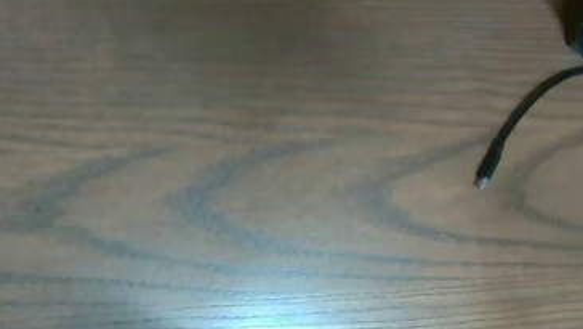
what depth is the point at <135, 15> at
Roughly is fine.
32 centimeters
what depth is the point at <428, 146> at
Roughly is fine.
34 centimeters
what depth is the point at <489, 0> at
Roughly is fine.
34 centimeters
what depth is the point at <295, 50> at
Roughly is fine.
33 centimeters
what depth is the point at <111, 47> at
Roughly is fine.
32 centimeters
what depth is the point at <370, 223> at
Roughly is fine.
33 centimeters
